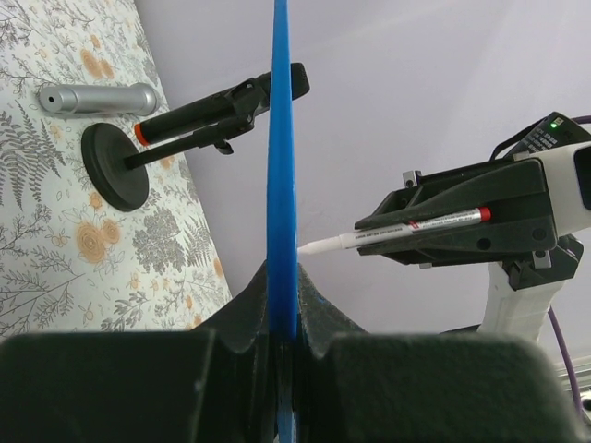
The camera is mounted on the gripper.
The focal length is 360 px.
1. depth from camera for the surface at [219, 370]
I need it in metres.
The camera sees the surface at [219, 370] at a depth of 0.044 meters.
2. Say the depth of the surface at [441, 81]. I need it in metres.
The surface at [441, 81] lies at roughly 0.722 meters from the camera.
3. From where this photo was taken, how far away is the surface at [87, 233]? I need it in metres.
In this image, the depth of the surface at [87, 233] is roughly 0.376 meters.
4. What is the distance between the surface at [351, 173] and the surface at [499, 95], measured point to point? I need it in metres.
The surface at [351, 173] and the surface at [499, 95] are 0.329 meters apart.
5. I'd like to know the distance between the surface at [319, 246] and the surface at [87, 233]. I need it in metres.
The distance separating the surface at [319, 246] and the surface at [87, 233] is roughly 0.271 meters.
